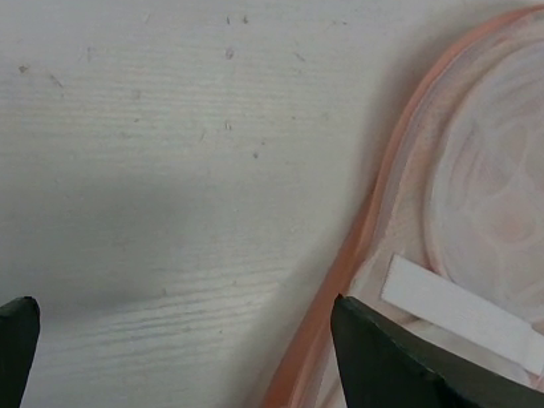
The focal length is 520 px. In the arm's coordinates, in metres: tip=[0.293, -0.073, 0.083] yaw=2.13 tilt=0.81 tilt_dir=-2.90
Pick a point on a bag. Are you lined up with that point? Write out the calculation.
Bag: at (401, 221)
Where the gripper would land, going straight down: (145, 262)
Gap right in the image: about 0.116 m
Gap up in the image: about 0.016 m
Image right, in the arm's axes = (cos(yaw), sin(yaw)) = (cos(2.13), sin(2.13)) = (-0.531, 0.848)
Image up, in the arm's axes = (-sin(yaw), cos(yaw)) = (-0.848, -0.531)
Move = gap right * image right + gap up * image up = 0.116 * (-0.531, 0.848) + 0.016 * (-0.848, -0.531) = (-0.075, 0.090) m
Goal = tip + move = (0.293, -0.073) + (-0.075, 0.090) = (0.218, 0.017) m
Length of the move = sqrt((-0.075)^2 + 0.090^2) = 0.117 m
Lined up (within 0.02 m)? 0.117 >= 0.02, so no
